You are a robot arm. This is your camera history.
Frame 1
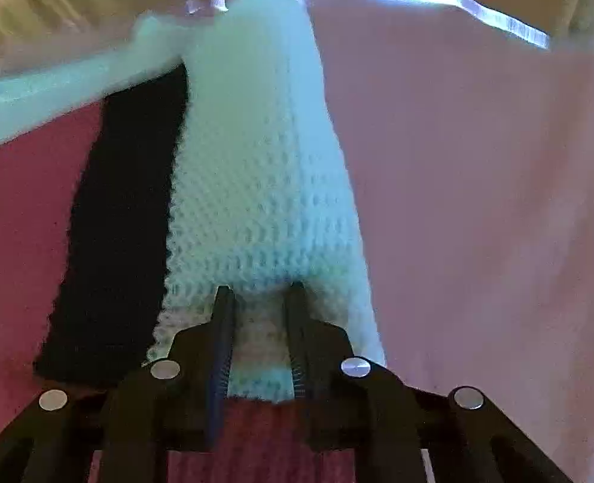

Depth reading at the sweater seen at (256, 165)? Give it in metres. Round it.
0.12 m.

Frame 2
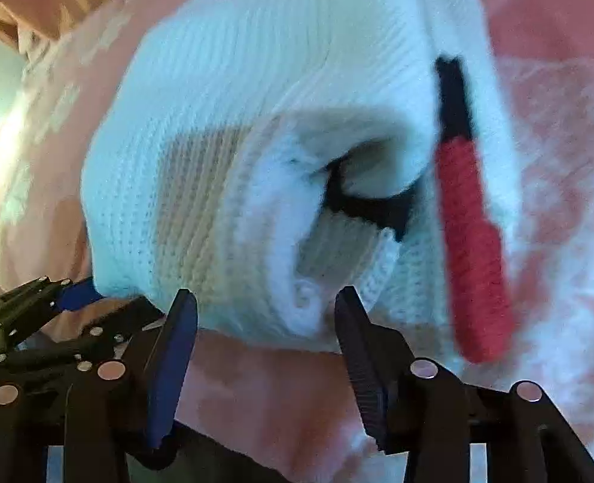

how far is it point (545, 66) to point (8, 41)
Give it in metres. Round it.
1.02 m.

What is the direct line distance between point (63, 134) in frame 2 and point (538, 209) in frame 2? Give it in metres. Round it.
0.49 m.

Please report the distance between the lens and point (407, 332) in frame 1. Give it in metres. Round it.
0.12 m.

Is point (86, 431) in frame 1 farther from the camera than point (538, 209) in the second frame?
No.

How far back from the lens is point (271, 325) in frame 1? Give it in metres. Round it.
0.11 m.

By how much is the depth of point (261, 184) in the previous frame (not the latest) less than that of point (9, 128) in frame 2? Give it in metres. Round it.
0.42 m.

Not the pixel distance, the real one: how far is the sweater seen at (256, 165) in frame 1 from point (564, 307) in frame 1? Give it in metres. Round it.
0.13 m.

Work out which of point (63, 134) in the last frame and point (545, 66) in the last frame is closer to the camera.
Point (545, 66) in the last frame.

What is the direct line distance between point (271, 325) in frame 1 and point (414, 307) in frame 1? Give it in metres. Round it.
0.05 m.

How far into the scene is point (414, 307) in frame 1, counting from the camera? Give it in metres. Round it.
0.12 m.

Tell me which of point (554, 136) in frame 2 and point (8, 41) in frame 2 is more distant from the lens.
Point (8, 41) in frame 2.

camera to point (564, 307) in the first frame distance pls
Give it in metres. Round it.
0.11 m.

